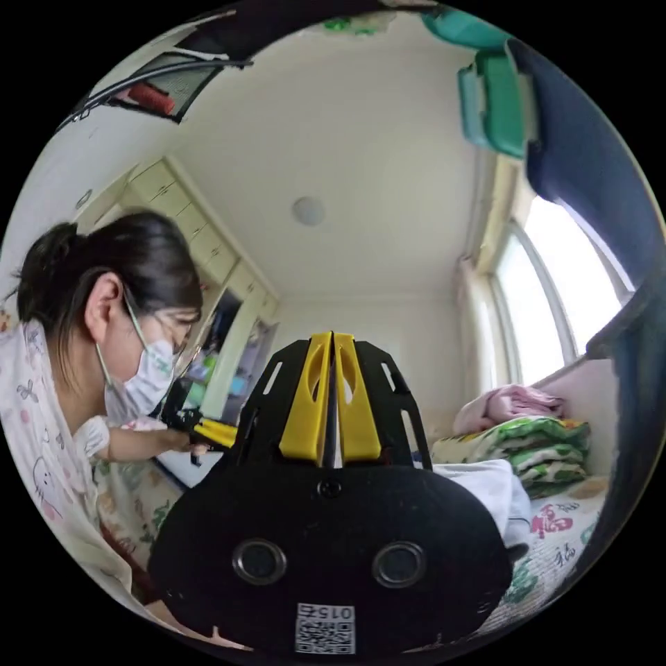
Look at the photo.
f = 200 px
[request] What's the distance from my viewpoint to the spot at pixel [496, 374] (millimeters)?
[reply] It's 2423 millimeters away.
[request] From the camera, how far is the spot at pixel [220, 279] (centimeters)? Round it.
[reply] Looks like 484 centimeters.
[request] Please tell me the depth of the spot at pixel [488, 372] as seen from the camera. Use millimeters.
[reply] Somewhere near 2461 millimeters.
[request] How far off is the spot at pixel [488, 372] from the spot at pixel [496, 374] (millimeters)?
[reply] Around 171 millimeters.
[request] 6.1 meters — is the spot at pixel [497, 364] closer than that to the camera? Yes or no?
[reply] yes
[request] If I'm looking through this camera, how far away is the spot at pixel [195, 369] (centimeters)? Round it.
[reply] Somewhere near 420 centimeters.
